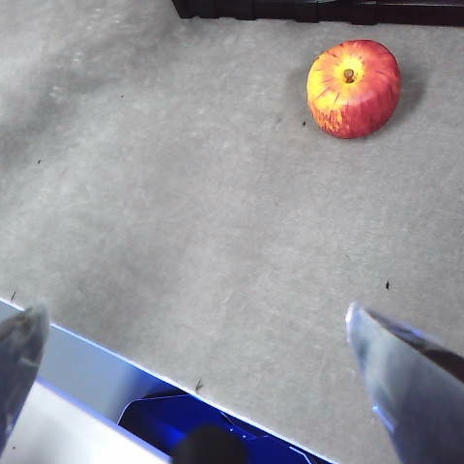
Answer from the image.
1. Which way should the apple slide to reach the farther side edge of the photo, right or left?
left
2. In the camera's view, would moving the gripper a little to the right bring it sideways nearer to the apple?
yes
